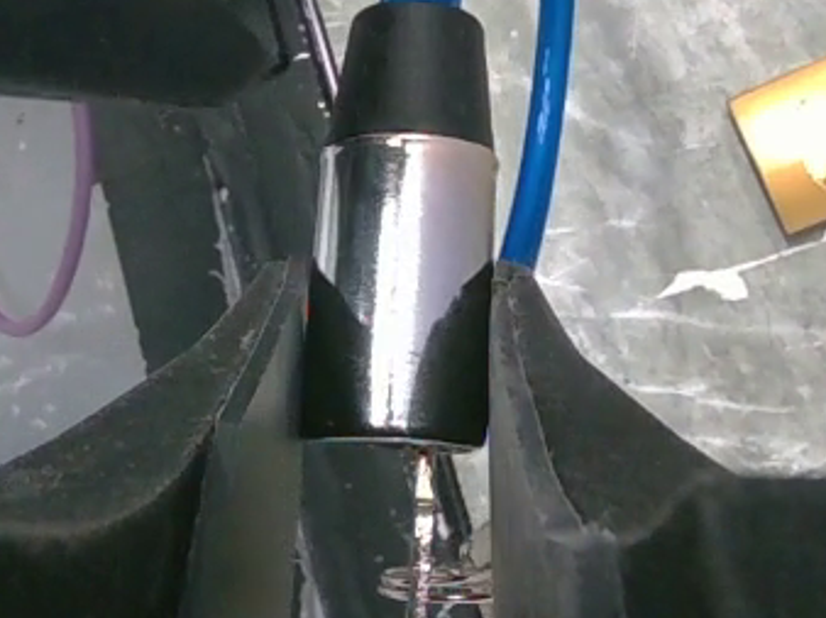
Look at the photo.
1. Width of the lock cylinder at (404, 208) please. Use cm. Just the number.
2.3
2. Which is more close to camera, the lock cylinder at (404, 208) or the brass padlock at (815, 145)?
lock cylinder
3. Tell me the distance between the lock cylinder at (404, 208) and the brass padlock at (815, 145). Use cm. Just the number.
29.7
4. how long is the lock cylinder at (404, 208)
Use cm. Just the number.
5.9
